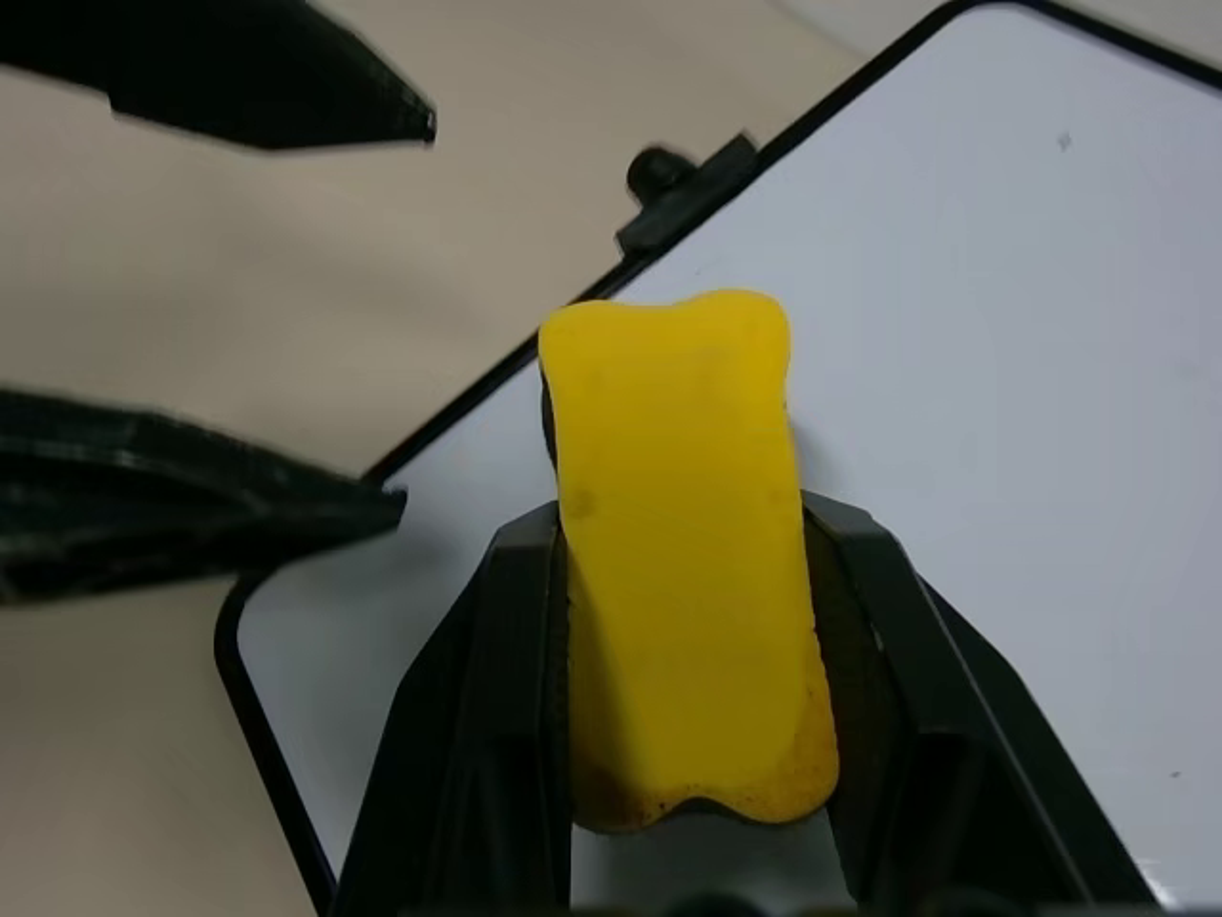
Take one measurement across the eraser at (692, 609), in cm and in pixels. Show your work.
True size ≈ 6.1 cm
Opposite edges: (670, 306), (707, 799)
Size in pixels = √((707 − 670)² + (799 − 306)²) = 494 px
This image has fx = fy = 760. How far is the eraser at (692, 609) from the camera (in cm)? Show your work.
Distance from the camera = focal length × true size / size in pixels = 760 × 6.1 / 494 = 9.4 cm
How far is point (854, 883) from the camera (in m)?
0.074
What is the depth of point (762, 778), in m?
0.076
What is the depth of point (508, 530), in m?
0.091
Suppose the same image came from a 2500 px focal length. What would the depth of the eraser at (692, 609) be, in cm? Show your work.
Distance from the camera = focal length × true size / size in pixels = 2500 × 6.1 / 494 = 30.9 cm
